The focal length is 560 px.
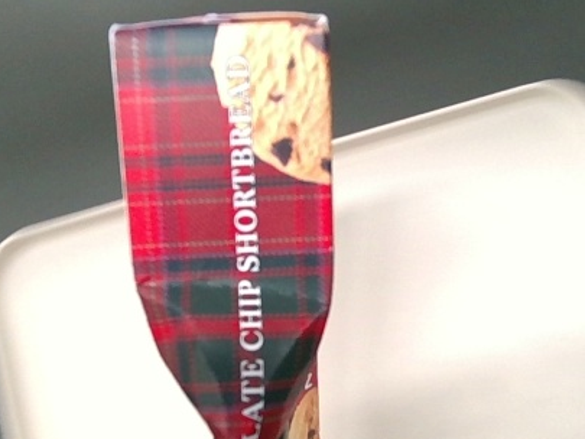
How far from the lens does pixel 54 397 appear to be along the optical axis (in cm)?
33.2

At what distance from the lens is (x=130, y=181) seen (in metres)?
0.098

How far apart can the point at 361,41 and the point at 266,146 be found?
0.279 metres

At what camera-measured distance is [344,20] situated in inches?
14.09

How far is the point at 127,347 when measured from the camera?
33.3cm

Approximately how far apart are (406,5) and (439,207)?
0.129 metres

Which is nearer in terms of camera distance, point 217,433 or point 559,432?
point 217,433

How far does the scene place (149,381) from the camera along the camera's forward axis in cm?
32.8

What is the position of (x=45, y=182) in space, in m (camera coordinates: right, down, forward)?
(-0.158, -0.023, 0.359)

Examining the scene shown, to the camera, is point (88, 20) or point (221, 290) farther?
point (88, 20)

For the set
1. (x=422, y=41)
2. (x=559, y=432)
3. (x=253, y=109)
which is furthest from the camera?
(x=422, y=41)

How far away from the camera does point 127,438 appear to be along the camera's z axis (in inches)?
12.71

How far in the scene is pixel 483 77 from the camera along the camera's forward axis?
13.55 inches

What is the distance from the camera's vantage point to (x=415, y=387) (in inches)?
12.46

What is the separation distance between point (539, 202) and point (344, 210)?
0.113 meters

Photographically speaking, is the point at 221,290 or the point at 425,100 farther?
the point at 425,100

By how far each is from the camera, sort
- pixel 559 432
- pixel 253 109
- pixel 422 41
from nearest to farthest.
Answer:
pixel 253 109 → pixel 559 432 → pixel 422 41

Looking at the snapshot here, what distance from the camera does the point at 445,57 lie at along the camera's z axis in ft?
1.142

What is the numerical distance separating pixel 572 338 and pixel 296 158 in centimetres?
27.8

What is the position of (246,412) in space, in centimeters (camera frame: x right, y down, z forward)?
(-0.8, 3.5, 9.8)

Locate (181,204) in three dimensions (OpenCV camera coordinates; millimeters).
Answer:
(-19, -3, 98)

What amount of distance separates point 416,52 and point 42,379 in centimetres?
30.4

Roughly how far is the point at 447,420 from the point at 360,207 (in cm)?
13.3
